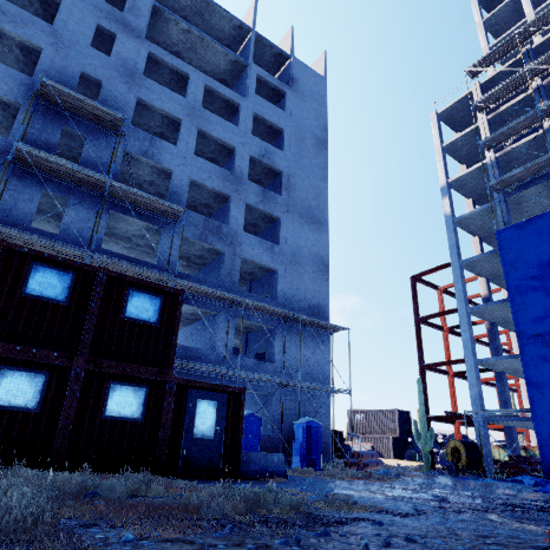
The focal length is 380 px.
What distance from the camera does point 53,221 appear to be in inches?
838

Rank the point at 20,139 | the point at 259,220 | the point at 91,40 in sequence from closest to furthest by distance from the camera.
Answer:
the point at 20,139
the point at 91,40
the point at 259,220

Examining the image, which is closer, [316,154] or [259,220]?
[259,220]

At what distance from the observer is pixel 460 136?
35.4 meters

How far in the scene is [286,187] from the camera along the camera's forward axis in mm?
28014

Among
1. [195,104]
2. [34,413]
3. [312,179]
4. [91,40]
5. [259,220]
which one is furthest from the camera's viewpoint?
[312,179]

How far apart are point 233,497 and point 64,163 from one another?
16583 millimetres

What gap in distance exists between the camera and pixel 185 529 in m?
4.19

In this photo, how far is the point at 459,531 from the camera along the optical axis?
5664 mm

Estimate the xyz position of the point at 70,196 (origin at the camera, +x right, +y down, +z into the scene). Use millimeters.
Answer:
(-10198, -3856, 18180)

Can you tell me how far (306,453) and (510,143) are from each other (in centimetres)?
3266

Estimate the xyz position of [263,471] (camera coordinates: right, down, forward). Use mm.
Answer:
(-397, 6134, 11474)

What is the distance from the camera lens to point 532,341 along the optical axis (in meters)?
23.9

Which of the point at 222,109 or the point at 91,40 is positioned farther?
the point at 222,109

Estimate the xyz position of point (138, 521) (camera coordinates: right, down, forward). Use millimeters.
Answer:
(-1694, 3037, 4401)

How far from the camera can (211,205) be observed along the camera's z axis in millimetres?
26423

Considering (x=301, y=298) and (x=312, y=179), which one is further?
(x=312, y=179)

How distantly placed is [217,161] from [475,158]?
25.2 m

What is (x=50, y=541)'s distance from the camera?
3.26 metres

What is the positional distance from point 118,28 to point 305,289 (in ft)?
65.8

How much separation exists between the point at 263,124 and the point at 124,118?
1323 centimetres

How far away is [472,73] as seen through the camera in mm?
34974

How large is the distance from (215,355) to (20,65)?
2002 cm
